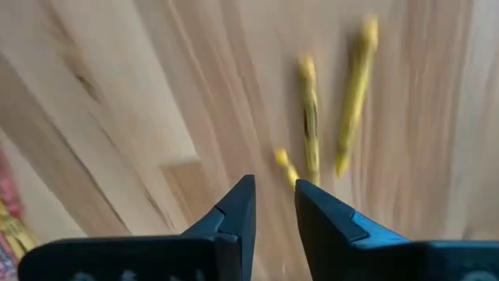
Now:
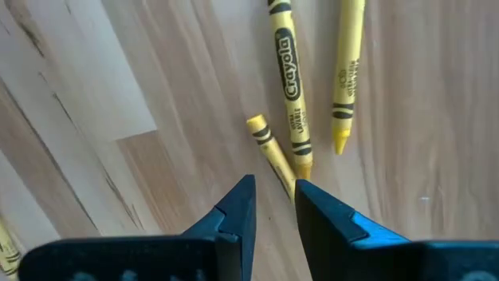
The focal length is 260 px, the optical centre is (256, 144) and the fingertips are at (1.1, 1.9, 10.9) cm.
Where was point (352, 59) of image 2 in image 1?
[354, 115]
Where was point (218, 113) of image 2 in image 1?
[251, 149]
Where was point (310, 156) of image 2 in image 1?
[318, 180]
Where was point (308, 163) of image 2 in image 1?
[317, 183]
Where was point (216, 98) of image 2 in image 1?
[251, 139]
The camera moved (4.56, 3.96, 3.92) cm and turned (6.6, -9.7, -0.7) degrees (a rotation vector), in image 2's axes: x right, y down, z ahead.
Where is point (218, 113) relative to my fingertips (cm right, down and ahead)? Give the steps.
Same point in image 1: (251, 149)
Lens distortion: small
With the camera's turn undone = (251, 149) rotated by (-6.6, 9.7, 0.7) degrees = (295, 180)
Shift in x = 295 − 218 = 77 px
Pixels from centre = 295 − 256 = 39 px
Depth = (focal length × move right − pixels from centre × move ahead) / shift = (260 × 4.56 − 39 × 3.92) / 77 = (1185.6 − 152.88) / 77 = 1032.72 / 77 = 13.4 cm
Right of the camera = (x − centre x) × depth / focal length = (218 − 256) × 13.4 / 260 = -2.0 cm
Down from the camera = (y − centre y) × depth / focal length = (113 − 144) × 13.4 / 260 = -1.6 cm
Offset = (right, down, depth) − fingertips = (-2.0, -1.6, 13.4) − (1.1, 1.9, 10.9) = (-3.1, -3.5, 2.5) cm
Between the fingers? no
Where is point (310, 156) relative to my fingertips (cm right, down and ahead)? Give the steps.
Same point in image 1: (318, 180)
Lens distortion: small
With the camera's turn undone = (318, 180) rotated by (-6.6, 9.7, 0.7) degrees = (368, 215)
Shift in y = 215 − 156 = 59 px
Pixels from centre = 215 − 144 = 71 px
Depth = (focal length × move down − pixels from centre × move ahead) / shift = (260 × 3.96 − 71 × 3.92) / 59 = (1029.6 − 278.32) / 59 = 751.28 / 59 = 12.7 cm
Right of the camera = (x − centre x) × depth / focal length = (310 − 256) × 12.7 / 260 = 2.6 cm
Down from the camera = (y − centre y) × depth / focal length = (156 − 144) × 12.7 / 260 = 0.6 cm
Offset = (right, down, depth) − fingertips = (2.6, 0.6, 12.7) − (1.1, 1.9, 10.9) = (1.5, -1.3, 1.8) cm
Between the fingers? no
